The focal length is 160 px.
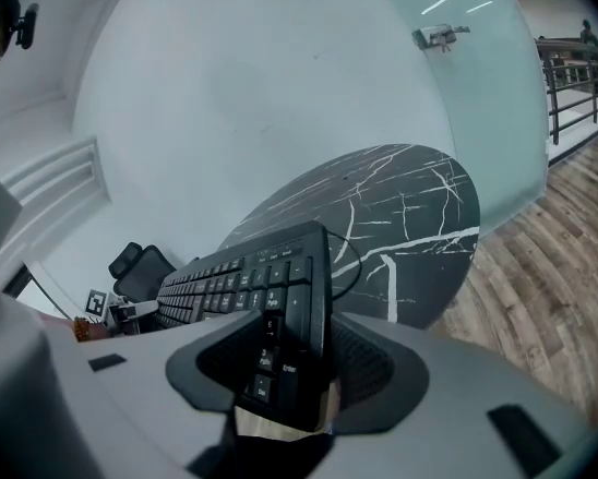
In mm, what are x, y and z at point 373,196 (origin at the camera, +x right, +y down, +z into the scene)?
(154, -86, 316)

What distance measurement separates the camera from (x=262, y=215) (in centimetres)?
64.0

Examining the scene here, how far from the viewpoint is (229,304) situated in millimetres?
128

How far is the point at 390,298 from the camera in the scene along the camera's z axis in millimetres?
163

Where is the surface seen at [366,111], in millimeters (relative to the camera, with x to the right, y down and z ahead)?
(287, -533, 558)

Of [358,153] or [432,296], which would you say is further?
[358,153]

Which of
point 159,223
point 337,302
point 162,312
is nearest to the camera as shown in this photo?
point 337,302

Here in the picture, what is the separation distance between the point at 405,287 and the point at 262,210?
63.2 cm

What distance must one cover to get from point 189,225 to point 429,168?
4.470 feet

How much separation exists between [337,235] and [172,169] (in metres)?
1.10

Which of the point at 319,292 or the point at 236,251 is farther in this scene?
the point at 236,251

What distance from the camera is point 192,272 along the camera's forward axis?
0.635ft

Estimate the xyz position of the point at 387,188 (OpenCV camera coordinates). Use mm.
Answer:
(184, -104, 309)

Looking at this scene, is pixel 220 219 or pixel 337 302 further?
pixel 220 219

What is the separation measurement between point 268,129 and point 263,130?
28 mm

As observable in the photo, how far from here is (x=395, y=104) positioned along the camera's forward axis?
51.1 centimetres

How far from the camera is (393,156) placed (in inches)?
15.73

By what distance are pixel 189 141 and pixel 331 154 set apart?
76.6 centimetres

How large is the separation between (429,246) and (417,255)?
21mm

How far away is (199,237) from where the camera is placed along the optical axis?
1.15 metres

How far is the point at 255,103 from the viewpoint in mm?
593

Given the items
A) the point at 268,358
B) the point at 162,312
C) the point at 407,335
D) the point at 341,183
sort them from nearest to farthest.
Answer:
1. the point at 407,335
2. the point at 268,358
3. the point at 162,312
4. the point at 341,183

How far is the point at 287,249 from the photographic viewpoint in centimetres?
12.8
